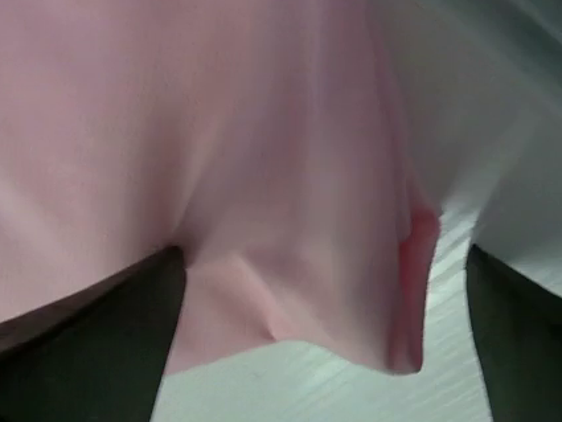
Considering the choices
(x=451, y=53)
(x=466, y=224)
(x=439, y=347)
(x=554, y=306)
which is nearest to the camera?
(x=554, y=306)

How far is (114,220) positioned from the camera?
165mm

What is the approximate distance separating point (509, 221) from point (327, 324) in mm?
58

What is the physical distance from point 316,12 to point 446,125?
4.2 centimetres

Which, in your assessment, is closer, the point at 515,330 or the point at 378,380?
the point at 515,330

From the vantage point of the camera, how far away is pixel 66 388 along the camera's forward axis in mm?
92

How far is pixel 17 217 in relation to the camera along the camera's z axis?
0.180m

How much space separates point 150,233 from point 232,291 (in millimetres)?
30

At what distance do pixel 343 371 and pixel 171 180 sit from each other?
3.53 inches

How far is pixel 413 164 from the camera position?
133mm

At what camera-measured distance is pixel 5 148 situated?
16.7 centimetres

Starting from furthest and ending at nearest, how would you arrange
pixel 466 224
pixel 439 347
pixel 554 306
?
1. pixel 439 347
2. pixel 466 224
3. pixel 554 306

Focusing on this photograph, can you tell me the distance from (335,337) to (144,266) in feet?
0.188

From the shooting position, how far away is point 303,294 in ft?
0.484

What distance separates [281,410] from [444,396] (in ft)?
0.218

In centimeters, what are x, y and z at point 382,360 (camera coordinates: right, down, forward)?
(2.9, 4.3, 14.9)

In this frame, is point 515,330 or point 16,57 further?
point 16,57

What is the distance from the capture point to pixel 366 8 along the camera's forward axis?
0.381 ft

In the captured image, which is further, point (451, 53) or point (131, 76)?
point (131, 76)

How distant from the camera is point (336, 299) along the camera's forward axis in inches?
5.65

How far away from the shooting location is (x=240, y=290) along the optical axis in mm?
162

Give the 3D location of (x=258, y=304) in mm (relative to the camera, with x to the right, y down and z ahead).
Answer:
(-7, 29, 163)

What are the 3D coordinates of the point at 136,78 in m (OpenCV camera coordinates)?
(-0.037, -0.034, 0.137)
